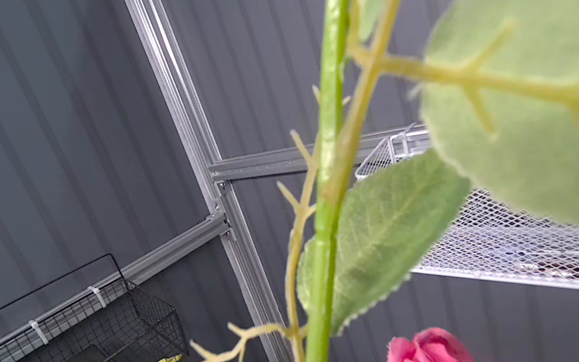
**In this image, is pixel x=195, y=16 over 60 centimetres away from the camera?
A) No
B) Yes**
B)

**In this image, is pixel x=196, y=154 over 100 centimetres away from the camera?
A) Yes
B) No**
B)

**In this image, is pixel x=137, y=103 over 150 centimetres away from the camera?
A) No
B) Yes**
A)

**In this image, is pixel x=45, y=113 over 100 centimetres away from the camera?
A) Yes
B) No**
B)

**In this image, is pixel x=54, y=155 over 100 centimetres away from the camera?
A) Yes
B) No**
B)

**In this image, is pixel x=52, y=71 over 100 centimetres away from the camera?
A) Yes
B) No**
B)

